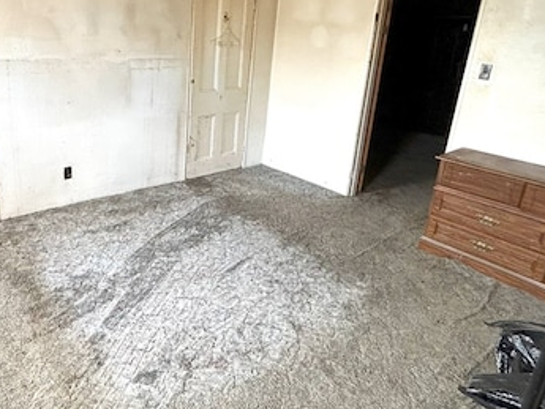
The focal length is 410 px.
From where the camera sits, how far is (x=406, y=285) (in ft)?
9.69

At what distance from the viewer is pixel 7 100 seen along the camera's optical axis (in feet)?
8.64

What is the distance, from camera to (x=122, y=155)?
3.59 meters

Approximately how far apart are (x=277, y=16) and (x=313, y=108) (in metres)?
1.09

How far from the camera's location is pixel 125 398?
5.85 ft

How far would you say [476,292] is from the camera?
3.00 m

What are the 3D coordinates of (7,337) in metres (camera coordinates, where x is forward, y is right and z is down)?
(1.93, -1.33, 0.67)

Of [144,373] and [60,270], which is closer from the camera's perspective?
[144,373]

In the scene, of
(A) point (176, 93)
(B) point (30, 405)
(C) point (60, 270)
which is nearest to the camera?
(B) point (30, 405)

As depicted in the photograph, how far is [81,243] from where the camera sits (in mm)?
2817

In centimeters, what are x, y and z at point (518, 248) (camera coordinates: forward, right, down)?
(310, 150, 24)

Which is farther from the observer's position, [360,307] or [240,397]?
[360,307]

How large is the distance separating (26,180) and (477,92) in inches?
140

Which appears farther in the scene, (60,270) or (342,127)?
(342,127)

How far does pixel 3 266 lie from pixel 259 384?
173 centimetres

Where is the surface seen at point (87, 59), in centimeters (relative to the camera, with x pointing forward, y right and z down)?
(299, -149, -118)

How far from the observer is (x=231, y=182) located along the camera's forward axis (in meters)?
4.35

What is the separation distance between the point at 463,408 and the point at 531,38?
95.2 inches

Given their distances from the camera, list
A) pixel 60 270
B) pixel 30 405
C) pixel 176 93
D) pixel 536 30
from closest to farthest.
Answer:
pixel 30 405, pixel 60 270, pixel 536 30, pixel 176 93

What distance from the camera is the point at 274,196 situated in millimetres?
4123

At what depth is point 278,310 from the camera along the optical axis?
2509mm

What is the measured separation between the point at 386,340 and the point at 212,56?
2.90m

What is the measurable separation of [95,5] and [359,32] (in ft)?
7.73
